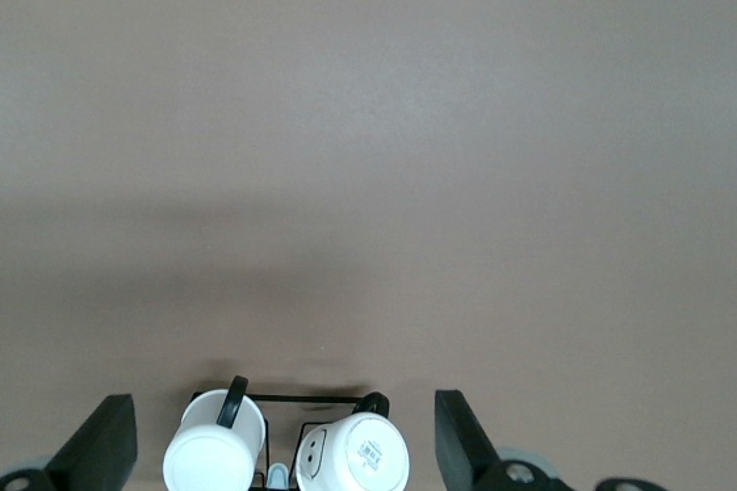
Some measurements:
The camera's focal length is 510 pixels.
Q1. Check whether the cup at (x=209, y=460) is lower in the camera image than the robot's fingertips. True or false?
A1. True.

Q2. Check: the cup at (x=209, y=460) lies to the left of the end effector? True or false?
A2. True

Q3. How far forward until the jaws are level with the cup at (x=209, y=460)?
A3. The axial distance from the jaws to the cup at (x=209, y=460) is 0.302 m.

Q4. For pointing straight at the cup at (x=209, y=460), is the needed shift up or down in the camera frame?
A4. Aiming the end effector at the cup at (x=209, y=460) requires, in the camera image, a move down.

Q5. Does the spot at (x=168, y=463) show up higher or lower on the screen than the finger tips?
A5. In the image, the spot at (x=168, y=463) appears lower than the finger tips.

